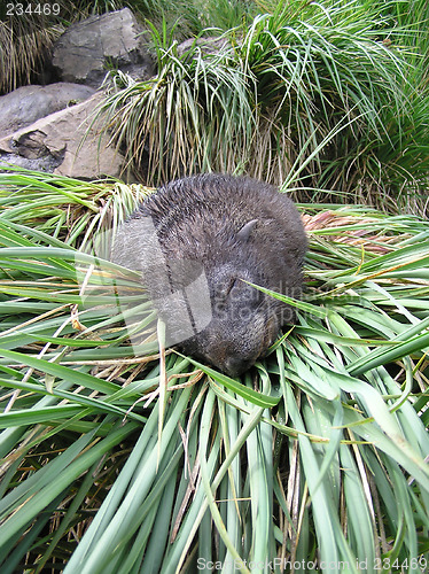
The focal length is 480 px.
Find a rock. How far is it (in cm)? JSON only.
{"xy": [102, 49], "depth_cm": 272.3}
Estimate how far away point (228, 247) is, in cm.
113.5
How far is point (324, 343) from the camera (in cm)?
102.2
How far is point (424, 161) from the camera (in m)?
2.183
